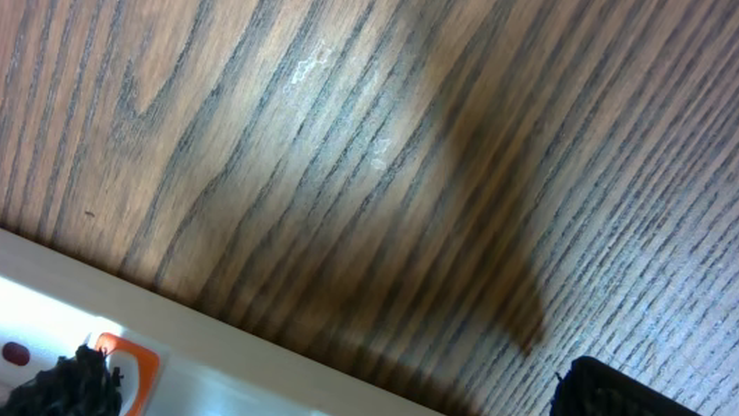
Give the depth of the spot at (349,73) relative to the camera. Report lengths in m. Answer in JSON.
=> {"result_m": 0.099}
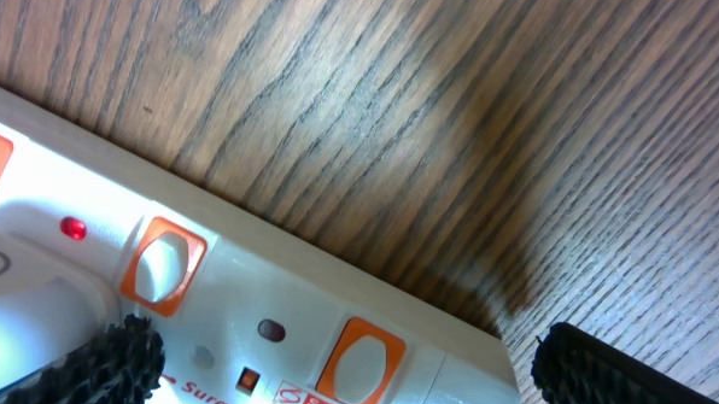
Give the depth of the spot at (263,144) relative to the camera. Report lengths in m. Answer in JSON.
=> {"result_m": 0.105}
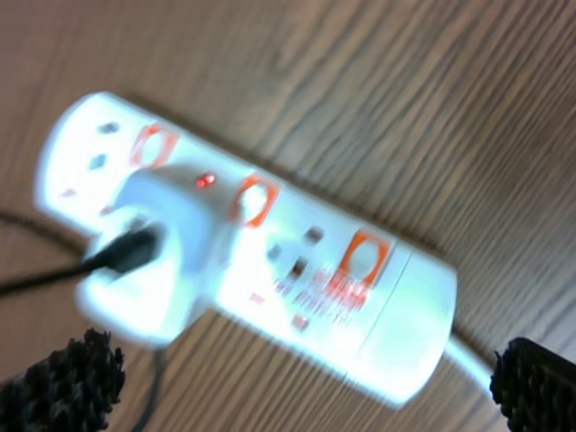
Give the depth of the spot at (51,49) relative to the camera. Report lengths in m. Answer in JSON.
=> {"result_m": 0.220}
